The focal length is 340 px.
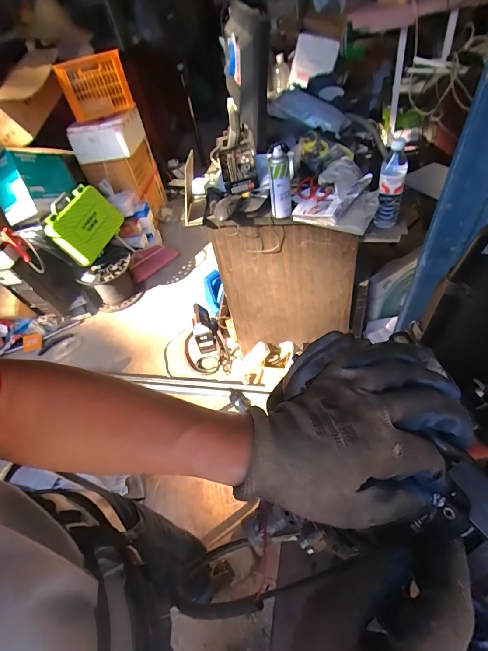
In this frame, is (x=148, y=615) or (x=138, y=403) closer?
(x=138, y=403)

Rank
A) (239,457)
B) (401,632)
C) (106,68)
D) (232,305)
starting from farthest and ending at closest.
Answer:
1. (106,68)
2. (232,305)
3. (239,457)
4. (401,632)

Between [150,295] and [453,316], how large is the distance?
5.702ft

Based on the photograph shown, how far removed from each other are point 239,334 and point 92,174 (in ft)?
4.406

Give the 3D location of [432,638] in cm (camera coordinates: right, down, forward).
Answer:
(8.9, 14.7, 15.9)

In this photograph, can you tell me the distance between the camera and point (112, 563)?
37.9 centimetres

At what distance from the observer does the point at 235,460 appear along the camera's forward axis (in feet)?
0.749

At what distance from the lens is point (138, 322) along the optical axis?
1.955 meters

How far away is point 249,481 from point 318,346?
0.153 meters

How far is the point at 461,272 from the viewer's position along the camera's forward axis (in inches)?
15.33

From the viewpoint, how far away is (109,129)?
67.68 inches

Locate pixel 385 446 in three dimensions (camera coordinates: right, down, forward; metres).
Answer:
(0.085, 0.072, 0.203)

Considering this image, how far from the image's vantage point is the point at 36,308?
1.789m

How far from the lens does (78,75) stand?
1662 millimetres

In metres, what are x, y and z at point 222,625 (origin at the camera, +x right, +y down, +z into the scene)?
(-0.063, 0.891, 1.007)

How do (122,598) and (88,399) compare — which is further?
(122,598)

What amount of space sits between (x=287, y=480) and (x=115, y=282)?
1.808m

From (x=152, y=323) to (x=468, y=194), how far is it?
1676mm

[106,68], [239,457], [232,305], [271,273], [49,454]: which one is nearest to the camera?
[239,457]

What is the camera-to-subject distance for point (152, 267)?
6.617 feet

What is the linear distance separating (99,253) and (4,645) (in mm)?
1809

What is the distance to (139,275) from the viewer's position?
2010 mm

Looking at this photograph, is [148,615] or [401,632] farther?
[148,615]
